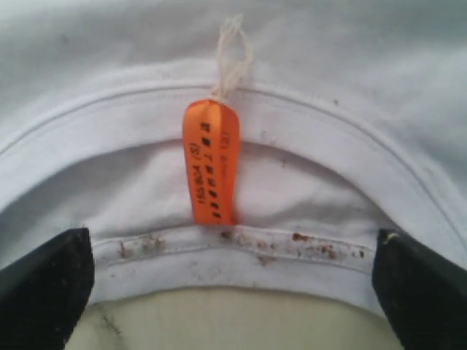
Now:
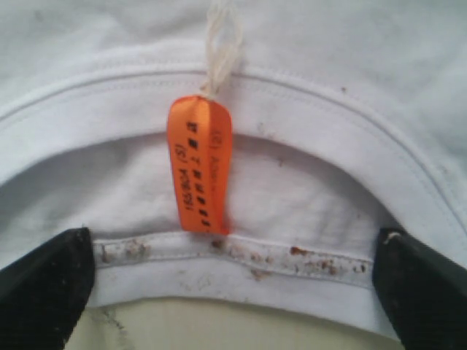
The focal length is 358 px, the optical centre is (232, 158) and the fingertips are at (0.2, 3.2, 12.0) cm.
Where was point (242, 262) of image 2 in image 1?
[250, 250]
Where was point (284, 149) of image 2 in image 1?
[284, 153]
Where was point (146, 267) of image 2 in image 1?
[161, 261]
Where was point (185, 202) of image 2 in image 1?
[198, 196]
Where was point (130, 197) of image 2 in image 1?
[146, 197]
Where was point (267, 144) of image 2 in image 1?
[269, 149]
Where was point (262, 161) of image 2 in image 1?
[266, 163]
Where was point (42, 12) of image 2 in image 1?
[67, 37]
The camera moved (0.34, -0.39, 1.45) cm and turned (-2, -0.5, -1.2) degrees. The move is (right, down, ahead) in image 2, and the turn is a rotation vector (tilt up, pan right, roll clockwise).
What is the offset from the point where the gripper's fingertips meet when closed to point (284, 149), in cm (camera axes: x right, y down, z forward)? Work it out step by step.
Match in image 1: (284, 153)
Lens distortion: small
Corrected for the turn = (284, 153) rotated by (2, 0.5, 1.2) degrees = (287, 142)
Parallax in y = 142 − 149 = -7 px, too small to triangulate
Estimated depth ≈ 11.0 cm
Right of the camera = (x − centre x) × depth / focal length = (284 − 232) × 11.0 / 358 = 1.6 cm
Down from the camera = (y − centre y) × depth / focal length = (149 − 158) × 11.0 / 358 = -0.3 cm
Offset = (right, down, depth) − fingertips = (1.6, -0.3, 11.0) − (0.2, 3.2, 12.0) = (1.4, -3.5, -1.0) cm
Between the fingers? no
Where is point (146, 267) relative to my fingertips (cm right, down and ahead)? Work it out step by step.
Match in image 1: (161, 261)
Lens distortion: small
Corrected for the turn = (161, 261) rotated by (2, 0.5, 1.2) degrees = (163, 246)
Parallax in y = 246 − 267 = -21 px
Pixels from centre = 246 − 158 = 88 px
Depth = (focal length × move down − pixels from centre × move ahead) / parallax = (358 × (-0.39) − 88 × 1.45) / (-21) = (-139.62 − 127.6) / (-21) = -267.22 / (-21) = 12.7 cm
Right of the camera = (x − centre x) × depth / focal length = (146 − 232) × 12.7 / 358 = -3.1 cm
Down from the camera = (y − centre y) × depth / focal length = (267 − 158) × 12.7 / 358 = 3.9 cm
Offset = (right, down, depth) − fingertips = (-3.1, 3.9, 12.7) − (0.2, 3.2, 12.0) = (-3.3, 0.7, 0.7) cm
Between the fingers? maybe
